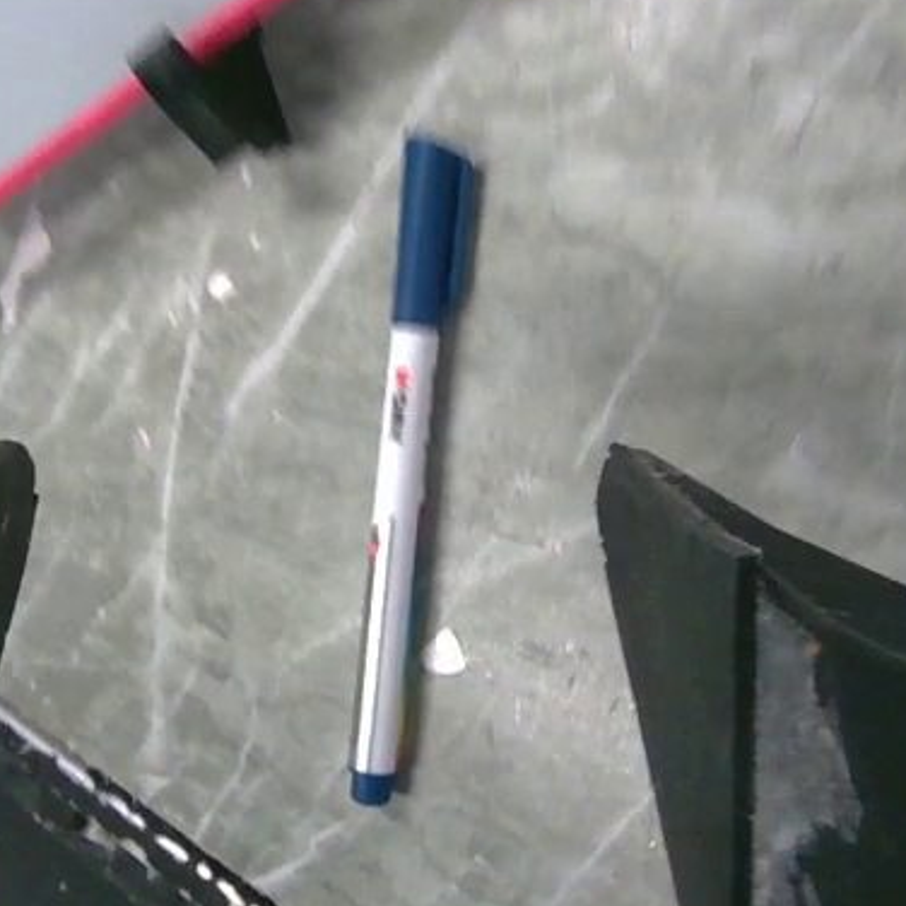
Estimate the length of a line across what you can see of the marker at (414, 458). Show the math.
Real size ≈ 13.9 cm
Edge pixels: (385, 804), (442, 144)
Size in the image = √((442 - 385)² + (804 - 144)²) = 662 px
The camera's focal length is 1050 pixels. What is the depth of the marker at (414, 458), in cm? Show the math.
Distance from the camera = focal length · real size / size in the image = 1050 · 13.9 / 662 = 22.0 cm
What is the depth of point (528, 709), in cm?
20.7
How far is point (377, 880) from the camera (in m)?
0.22
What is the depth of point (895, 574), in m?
0.17
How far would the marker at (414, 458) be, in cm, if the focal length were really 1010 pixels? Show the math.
Distance from the camera = focal length · real size / size in the image = 1010 · 13.9 / 662 = 21.2 cm
